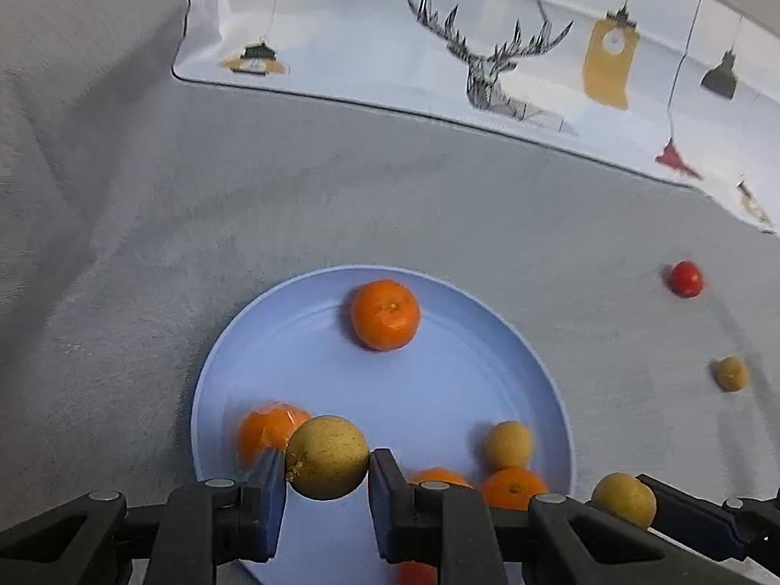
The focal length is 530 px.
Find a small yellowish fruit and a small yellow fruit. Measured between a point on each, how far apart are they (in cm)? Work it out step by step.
Small yellowish fruit: pixel (509, 440), depth ≈ 26.0 cm
Small yellow fruit: pixel (327, 453), depth ≈ 14.0 cm
Difference across the image ≈ 9.6 cm
Depth difference = 26.0 − 14.0 = 12.0 cm
Total distance = √(difference across the image² + depth difference²) = √(9.6² + 12.0²) = 15.4 cm
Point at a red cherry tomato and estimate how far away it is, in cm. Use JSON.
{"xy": [684, 278], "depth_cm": 37.5}
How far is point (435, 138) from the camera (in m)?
0.425
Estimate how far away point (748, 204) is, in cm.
49.7
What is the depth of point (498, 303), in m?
0.341
